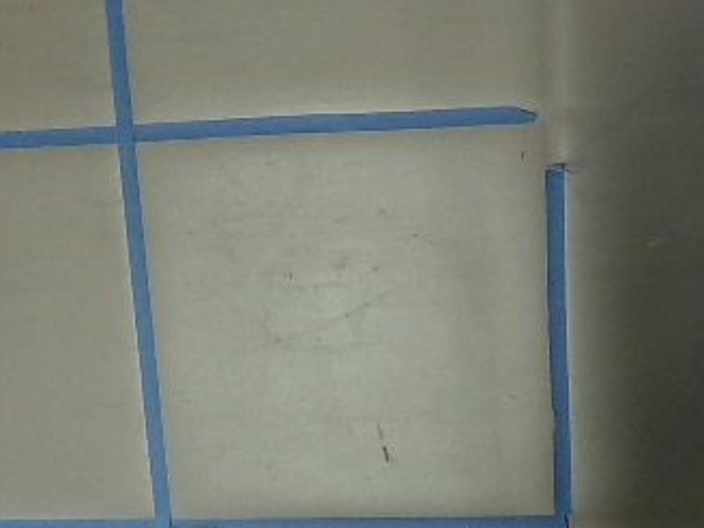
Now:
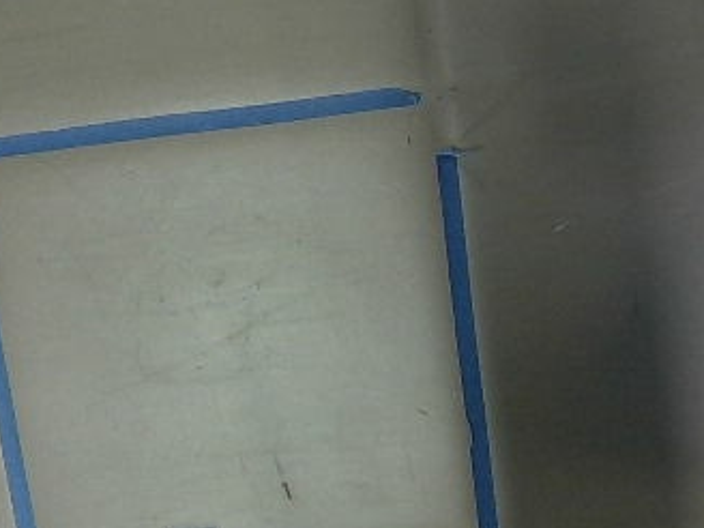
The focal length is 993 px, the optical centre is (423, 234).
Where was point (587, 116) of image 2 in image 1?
[689, 147]
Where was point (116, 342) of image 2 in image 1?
[249, 310]
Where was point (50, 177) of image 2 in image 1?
[205, 160]
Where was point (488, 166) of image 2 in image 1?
[593, 184]
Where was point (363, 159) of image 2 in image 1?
[481, 168]
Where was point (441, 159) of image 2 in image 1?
[549, 173]
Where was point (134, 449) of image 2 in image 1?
[256, 404]
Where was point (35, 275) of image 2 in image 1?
[184, 245]
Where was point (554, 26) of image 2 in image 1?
[667, 62]
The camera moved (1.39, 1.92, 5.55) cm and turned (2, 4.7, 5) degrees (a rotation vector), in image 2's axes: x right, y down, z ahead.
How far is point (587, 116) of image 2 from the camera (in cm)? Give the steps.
Same point in image 1: (689, 147)
Lens distortion: small
Corrected for the turn = (689, 147) rotated by (-2, -4.7, -5) degrees = (596, 164)
Disparity in y = 164 - 116 = 48 px
Pixels from centre = 164 - 234 = -70 px
Depth = (focal length * move down - pixels from centre * move ahead) / disparity = (993 * 1.92 - (-70) * 5.55) / 48 = (1906.56 - (-388.5)) / 48 = 2295.06 / 48 = 47.8 cm
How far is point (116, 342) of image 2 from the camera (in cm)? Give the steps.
Same point in image 1: (249, 310)
Lens distortion: small
Corrected for the turn = (249, 310) rotated by (-2, -4.7, -5) degrees = (172, 365)
Disparity in x = 172 - 116 = 56 px
Pixels from centre = 172 - 423 = -251 px
Depth = (focal length * move right - pixels from centre * move ahead) / disparity = (993 * 1.39 - (-251) * 5.55) / 56 = (1380.27 - (-1393.05)) / 56 = 2773.32 / 56 = 49.5 cm
